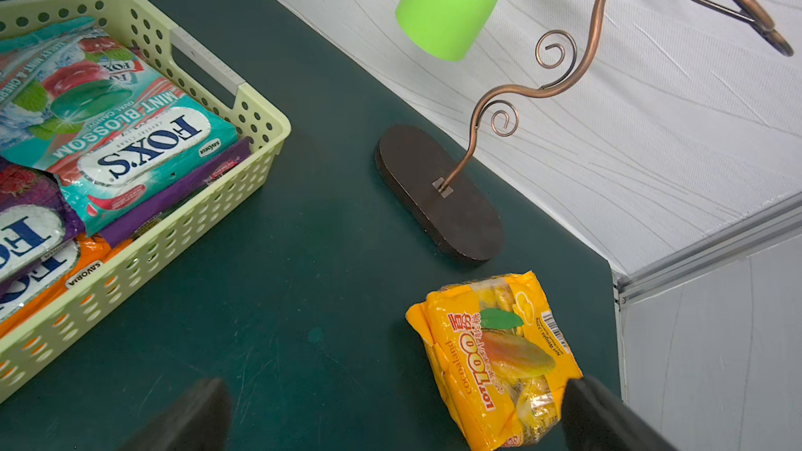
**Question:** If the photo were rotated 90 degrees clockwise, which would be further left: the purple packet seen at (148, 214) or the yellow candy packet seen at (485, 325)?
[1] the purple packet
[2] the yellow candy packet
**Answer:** 2

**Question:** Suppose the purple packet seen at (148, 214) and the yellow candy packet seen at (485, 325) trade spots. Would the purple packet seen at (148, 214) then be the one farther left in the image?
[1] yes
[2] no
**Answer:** 2

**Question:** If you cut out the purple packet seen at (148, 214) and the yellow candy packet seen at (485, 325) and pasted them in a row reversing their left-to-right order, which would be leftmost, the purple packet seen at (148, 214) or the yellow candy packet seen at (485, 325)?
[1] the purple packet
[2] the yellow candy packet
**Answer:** 2

